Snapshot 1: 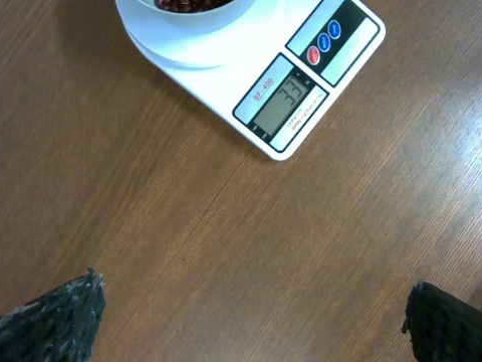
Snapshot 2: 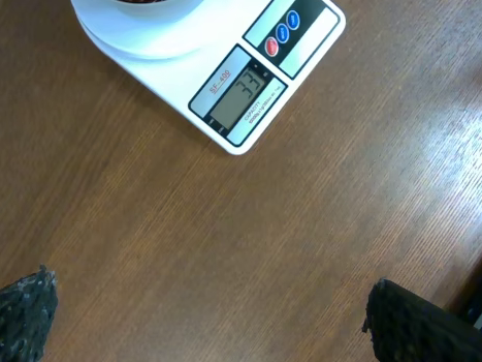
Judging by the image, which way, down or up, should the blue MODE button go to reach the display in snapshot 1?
down
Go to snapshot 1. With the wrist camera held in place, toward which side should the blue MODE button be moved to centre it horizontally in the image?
left
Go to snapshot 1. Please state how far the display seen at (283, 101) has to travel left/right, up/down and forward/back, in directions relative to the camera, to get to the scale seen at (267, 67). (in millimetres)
left: 14 mm, then up: 30 mm, then back: 1 mm
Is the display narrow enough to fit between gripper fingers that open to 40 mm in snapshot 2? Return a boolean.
true
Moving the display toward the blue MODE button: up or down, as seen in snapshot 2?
up
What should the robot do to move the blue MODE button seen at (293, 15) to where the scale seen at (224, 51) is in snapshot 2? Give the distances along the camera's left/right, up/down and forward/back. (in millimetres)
left: 58 mm, then down: 31 mm, then back: 2 mm
